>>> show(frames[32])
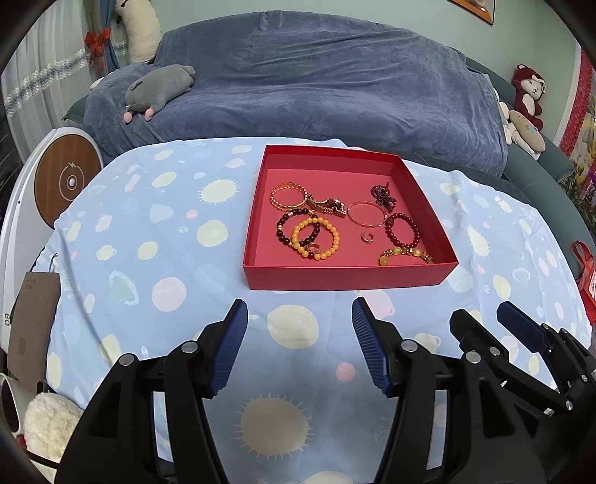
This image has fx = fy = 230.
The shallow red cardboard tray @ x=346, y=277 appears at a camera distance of 23 cm.
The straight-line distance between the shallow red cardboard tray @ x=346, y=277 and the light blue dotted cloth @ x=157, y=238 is 26 cm.
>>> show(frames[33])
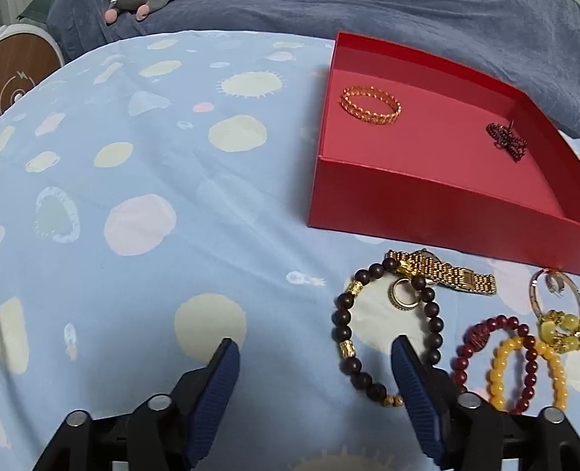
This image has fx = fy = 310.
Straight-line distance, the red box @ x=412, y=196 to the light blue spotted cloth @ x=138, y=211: 16 cm.
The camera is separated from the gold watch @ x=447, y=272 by 15 cm.
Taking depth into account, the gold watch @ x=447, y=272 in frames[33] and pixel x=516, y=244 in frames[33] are 5 cm apart.
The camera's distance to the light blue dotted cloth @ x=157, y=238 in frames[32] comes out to 29 cm.
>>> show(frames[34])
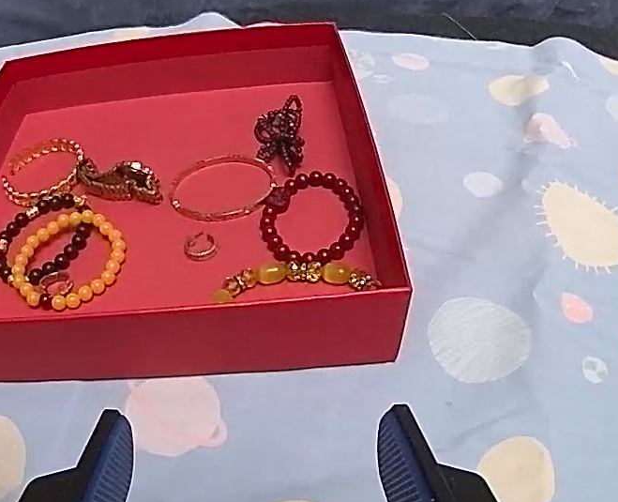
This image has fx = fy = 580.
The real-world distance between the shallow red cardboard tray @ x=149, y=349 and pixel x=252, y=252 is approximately 9 cm.
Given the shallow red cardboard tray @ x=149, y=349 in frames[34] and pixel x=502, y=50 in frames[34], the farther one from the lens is pixel x=502, y=50 in frames[34].
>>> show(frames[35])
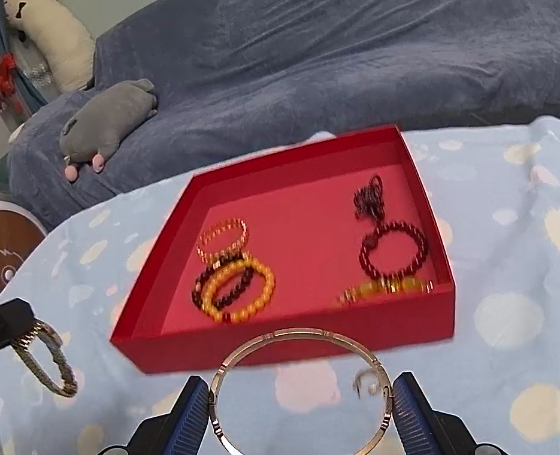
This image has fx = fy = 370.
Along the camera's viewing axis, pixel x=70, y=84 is 159 cm out.
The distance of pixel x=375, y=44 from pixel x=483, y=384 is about 114 cm.
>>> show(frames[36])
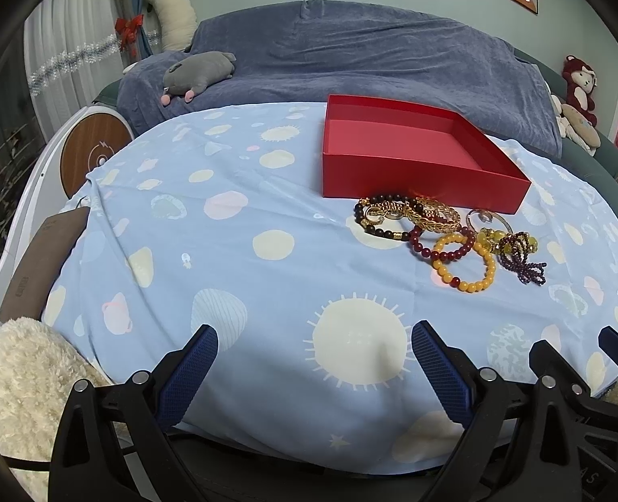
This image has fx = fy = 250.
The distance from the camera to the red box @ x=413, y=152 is 31 cm.
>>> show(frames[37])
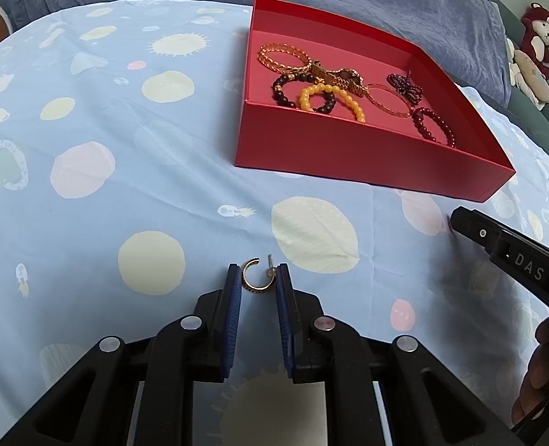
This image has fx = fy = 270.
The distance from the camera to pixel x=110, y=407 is 4 cm.
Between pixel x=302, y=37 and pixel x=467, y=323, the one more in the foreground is pixel x=467, y=323.
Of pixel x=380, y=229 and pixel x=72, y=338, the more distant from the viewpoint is pixel x=380, y=229.
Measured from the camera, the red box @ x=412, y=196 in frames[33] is 14 cm away.
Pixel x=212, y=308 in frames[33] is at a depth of 14 cm.
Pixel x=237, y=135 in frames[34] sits 37 cm from the camera.
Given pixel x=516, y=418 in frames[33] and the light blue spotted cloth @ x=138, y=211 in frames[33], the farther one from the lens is the light blue spotted cloth @ x=138, y=211 in frames[33].
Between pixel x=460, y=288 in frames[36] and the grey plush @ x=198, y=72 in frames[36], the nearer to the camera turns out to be pixel x=460, y=288 in frames[36].
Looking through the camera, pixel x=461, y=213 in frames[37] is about 17 cm away.
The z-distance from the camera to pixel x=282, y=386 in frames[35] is 23 cm.
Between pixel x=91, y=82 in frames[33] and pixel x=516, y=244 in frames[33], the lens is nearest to pixel x=516, y=244 in frames[33].
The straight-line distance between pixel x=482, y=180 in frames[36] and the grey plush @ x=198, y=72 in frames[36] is 121 cm.
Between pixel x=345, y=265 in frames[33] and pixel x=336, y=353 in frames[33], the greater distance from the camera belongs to pixel x=345, y=265 in frames[33].
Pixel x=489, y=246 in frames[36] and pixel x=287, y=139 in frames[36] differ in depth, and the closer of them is pixel x=489, y=246 in frames[36].
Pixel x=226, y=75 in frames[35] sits 130 cm from the camera.
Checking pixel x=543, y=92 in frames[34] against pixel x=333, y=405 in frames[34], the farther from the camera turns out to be pixel x=543, y=92 in frames[34].
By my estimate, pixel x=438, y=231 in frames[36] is 20 cm from the camera.
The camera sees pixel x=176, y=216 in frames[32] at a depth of 32 cm.
